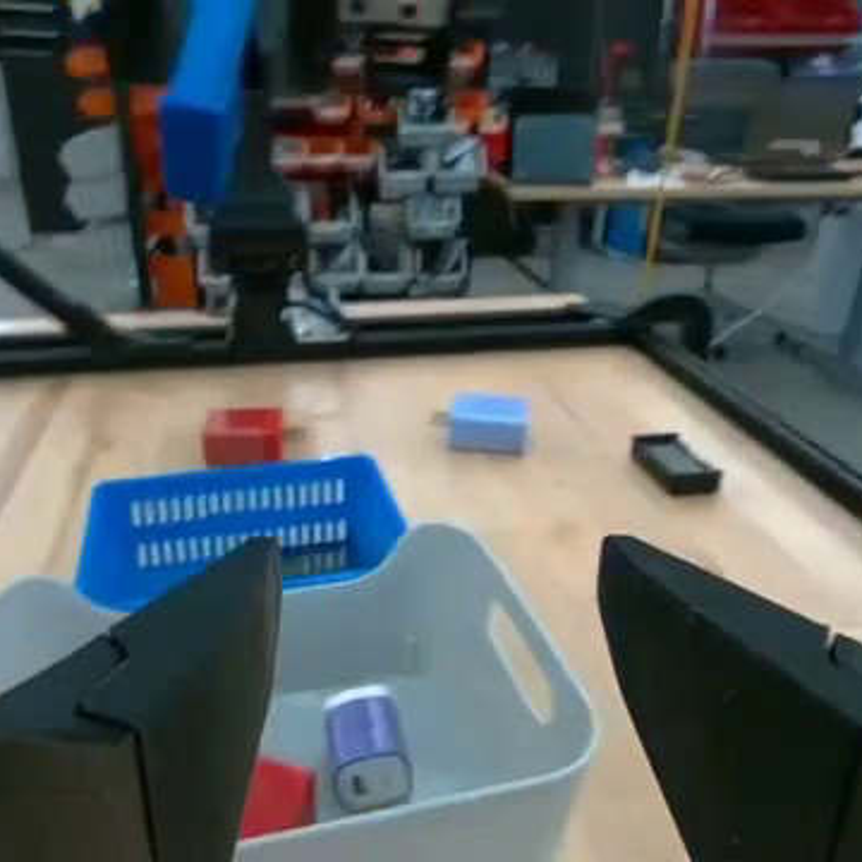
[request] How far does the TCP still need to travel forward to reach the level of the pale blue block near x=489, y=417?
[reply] 419 millimetres
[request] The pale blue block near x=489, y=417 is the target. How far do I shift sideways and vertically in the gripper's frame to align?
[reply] Right by 78 millimetres, down by 123 millimetres
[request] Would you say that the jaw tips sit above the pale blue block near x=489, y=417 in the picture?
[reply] No
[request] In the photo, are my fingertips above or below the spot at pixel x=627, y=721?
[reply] Above
